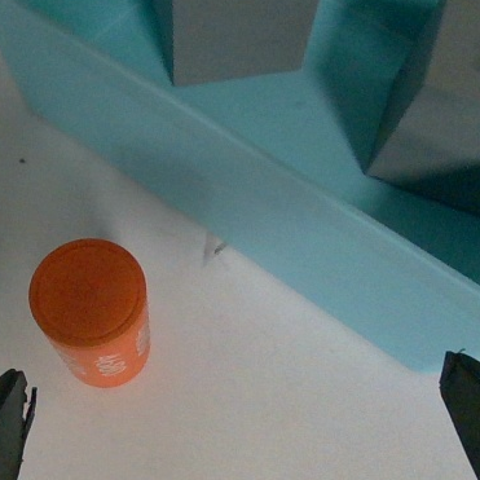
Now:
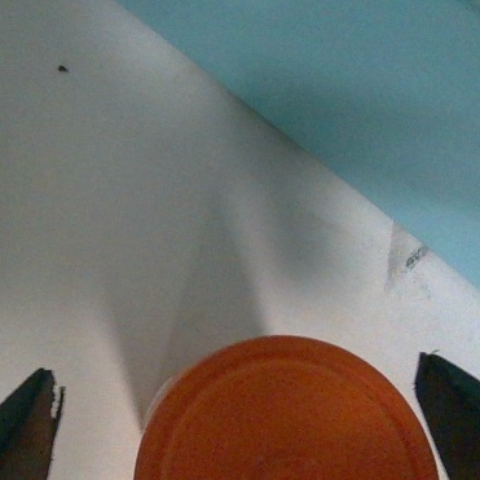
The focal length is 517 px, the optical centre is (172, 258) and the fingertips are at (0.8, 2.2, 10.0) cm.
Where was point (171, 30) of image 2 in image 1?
[78, 135]
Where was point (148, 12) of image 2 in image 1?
[66, 127]
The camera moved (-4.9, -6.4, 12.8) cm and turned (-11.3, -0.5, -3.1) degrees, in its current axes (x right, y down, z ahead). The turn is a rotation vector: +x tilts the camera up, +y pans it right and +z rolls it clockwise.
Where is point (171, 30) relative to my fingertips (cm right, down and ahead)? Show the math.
In image 1: (78, 135)
Lens distortion: small
Corrected for the turn = (78, 135) rotated by (11.3, 0.5, 3.1) degrees = (86, 15)
Disparity in x = 86 - 171 = -85 px
Pixels from centre = 86 - 172 = -86 px
Depth = (focal length * move right - pixels from centre * move ahead) / disparity = (517 * (-4.9) - (-86) * 12.8) / (-85) = (-2533.3 - (-1100.8)) / (-85) = -1432.5 / (-85) = 16.9 cm
Right of the camera = (x - centre x) * depth / focal length = (171 - 172) * 16.9 / 517 = 0.0 cm
Down from the camera = (y - centre y) * depth / focal length = (30 - 258) * 16.9 / 517 = -7.5 cm
Offset = (right, down, depth) - fingertips = (0.0, -7.5, 16.9) - (0.8, 2.2, 10.0) = (-0.8, -9.7, 6.9) cm
Would the fingertips close on that exact spot? no
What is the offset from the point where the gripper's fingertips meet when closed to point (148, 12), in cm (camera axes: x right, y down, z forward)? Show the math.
In image 1: (66, 127)
Lens distortion: small
Corrected for the turn = (66, 127) rotated by (11.3, 0.5, 3.1) degrees = (74, 6)
Disparity in x = 74 - 148 = -74 px
Pixels from centre = 74 - 172 = -98 px
Depth = (focal length * move right - pixels from centre * move ahead) / disparity = (517 * (-4.9) - (-98) * 12.8) / (-74) = (-2533.3 - (-1254.4)) / (-74) = -1278.9 / (-74) = 17.3 cm
Right of the camera = (x - centre x) * depth / focal length = (148 - 172) * 17.3 / 517 = -0.8 cm
Down from the camera = (y - centre y) * depth / focal length = (12 - 258) * 17.3 / 517 = -8.2 cm
Offset = (right, down, depth) - fingertips = (-0.8, -8.2, 17.3) - (0.8, 2.2, 10.0) = (-1.6, -10.4, 7.3) cm
Would the fingertips close on that exact spot? no
